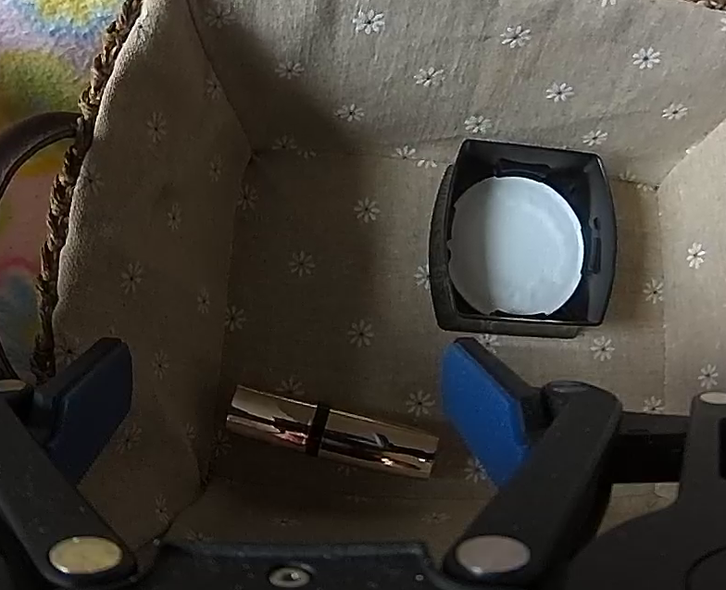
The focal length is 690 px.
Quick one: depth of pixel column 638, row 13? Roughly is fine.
18 centimeters

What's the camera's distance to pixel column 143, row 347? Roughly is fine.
19 centimeters

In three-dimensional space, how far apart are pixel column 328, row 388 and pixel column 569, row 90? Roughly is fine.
13 centimeters

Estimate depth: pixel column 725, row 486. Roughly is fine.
7 centimeters

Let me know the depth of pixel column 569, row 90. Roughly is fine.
22 centimeters

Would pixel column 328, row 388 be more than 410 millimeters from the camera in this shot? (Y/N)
N

